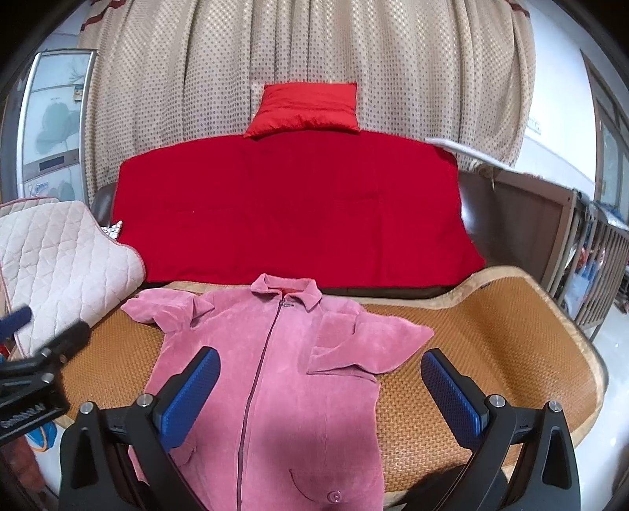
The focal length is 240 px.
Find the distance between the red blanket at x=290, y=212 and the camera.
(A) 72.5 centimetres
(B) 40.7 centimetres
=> (A) 72.5 centimetres
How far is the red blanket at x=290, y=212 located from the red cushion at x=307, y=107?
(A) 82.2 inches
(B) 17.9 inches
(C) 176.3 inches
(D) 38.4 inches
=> (B) 17.9 inches
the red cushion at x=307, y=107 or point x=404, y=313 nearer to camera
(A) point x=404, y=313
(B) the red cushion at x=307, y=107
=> (A) point x=404, y=313
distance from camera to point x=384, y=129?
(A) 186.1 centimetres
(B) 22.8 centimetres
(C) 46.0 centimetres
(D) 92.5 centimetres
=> (D) 92.5 centimetres
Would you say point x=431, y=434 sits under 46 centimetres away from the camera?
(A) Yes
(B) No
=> (A) Yes
